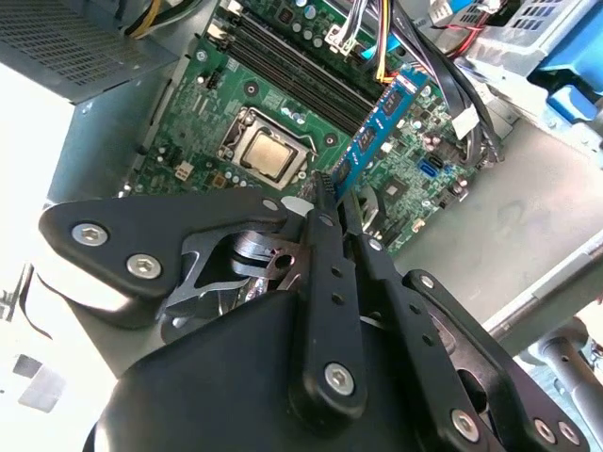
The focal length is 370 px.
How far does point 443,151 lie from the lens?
0.955 feet

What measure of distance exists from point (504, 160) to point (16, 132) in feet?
1.054

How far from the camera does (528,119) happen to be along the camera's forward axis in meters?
0.274

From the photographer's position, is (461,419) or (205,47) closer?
(461,419)

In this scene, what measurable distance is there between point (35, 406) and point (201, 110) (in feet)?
0.909

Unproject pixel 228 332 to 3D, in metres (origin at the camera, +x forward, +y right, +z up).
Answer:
(0.073, -0.014, -0.022)

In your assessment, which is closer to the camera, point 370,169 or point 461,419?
point 461,419

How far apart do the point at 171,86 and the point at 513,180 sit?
0.910 feet

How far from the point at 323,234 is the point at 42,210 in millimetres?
159

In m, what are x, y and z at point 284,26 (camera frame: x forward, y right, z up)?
(0.264, -0.012, 0.140)

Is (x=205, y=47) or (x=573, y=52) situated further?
(x=205, y=47)

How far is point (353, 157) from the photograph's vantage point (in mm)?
163

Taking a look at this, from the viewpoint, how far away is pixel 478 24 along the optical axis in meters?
0.216

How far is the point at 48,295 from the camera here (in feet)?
0.239

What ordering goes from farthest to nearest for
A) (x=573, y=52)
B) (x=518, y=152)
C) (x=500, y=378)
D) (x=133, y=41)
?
(x=518, y=152)
(x=133, y=41)
(x=573, y=52)
(x=500, y=378)

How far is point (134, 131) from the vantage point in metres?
0.282

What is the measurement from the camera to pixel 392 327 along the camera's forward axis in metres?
0.091

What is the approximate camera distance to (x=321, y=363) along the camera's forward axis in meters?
0.067

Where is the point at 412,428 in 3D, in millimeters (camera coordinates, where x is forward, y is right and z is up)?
(71, 21, -39)

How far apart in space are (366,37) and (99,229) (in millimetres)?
243

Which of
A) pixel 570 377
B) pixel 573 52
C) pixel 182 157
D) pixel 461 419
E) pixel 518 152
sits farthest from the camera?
pixel 570 377

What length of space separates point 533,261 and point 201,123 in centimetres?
26.2

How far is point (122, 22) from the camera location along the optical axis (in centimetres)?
27.8
